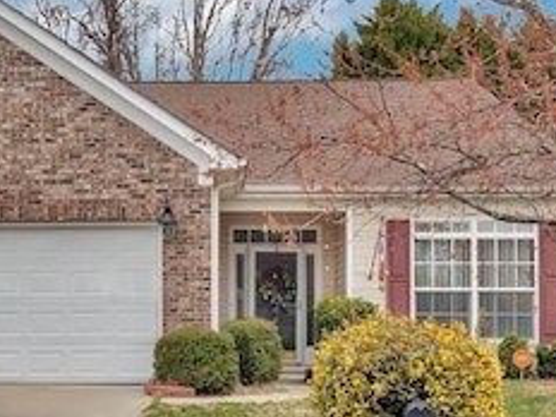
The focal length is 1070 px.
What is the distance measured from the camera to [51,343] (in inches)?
530

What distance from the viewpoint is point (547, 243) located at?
1645cm

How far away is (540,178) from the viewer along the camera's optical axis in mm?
9524

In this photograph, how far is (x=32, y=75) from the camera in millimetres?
13755

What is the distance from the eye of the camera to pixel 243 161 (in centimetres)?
1397

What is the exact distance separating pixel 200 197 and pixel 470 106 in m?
5.35

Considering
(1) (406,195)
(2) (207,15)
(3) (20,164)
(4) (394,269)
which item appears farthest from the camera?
(2) (207,15)

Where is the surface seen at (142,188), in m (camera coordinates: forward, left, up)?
(13.70, 1.75, 0.26)

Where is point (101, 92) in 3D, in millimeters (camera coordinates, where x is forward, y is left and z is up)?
(13790, 2290, 1506)

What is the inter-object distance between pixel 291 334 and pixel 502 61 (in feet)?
31.2

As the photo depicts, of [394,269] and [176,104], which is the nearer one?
[394,269]

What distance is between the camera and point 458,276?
16.6 metres

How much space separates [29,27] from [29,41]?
0.20m

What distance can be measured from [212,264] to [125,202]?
1367 mm

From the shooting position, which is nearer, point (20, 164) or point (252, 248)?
point (20, 164)

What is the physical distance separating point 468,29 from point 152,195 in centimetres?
526

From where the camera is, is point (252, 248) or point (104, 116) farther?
point (252, 248)

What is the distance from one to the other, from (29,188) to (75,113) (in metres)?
1.13

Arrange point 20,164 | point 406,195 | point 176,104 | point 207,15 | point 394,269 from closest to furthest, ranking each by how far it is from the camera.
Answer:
point 406,195, point 20,164, point 394,269, point 176,104, point 207,15

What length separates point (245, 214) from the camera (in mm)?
16922

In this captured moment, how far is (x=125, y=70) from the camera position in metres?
28.7

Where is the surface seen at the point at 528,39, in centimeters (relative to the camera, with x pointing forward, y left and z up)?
(919, -205, 139)

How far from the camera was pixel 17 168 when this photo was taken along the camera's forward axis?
13.6 m
